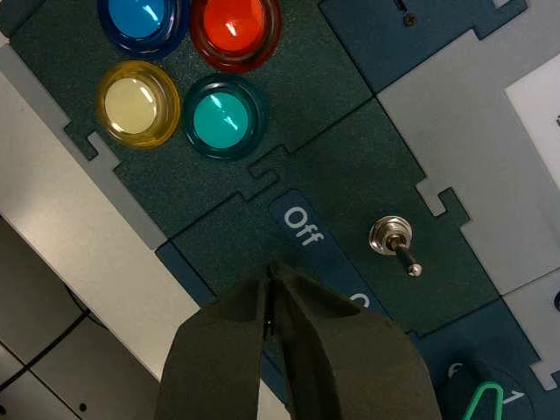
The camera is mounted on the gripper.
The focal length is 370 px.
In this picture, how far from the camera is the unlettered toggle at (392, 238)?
0.147 m
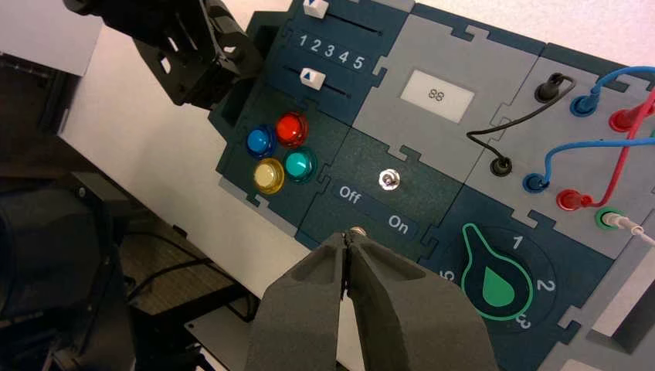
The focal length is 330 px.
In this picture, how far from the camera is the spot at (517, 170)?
0.223 m
